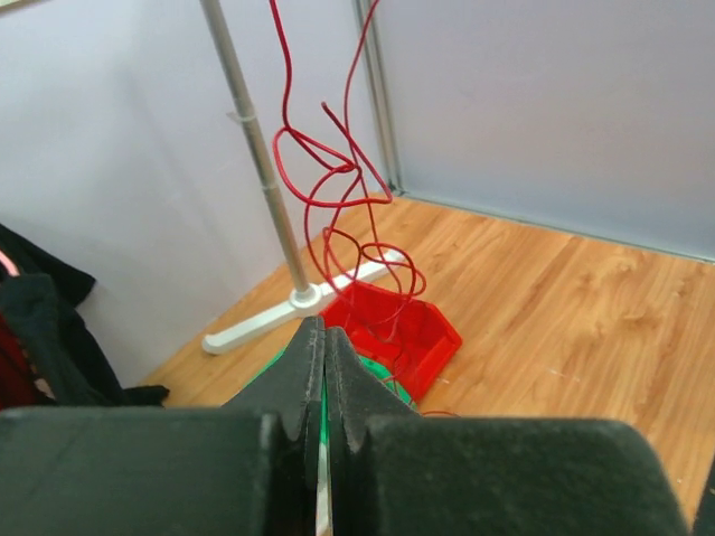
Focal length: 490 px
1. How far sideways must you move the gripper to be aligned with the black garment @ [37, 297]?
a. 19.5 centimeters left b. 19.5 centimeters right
a
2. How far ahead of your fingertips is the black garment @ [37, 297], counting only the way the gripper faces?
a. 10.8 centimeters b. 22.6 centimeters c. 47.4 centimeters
a
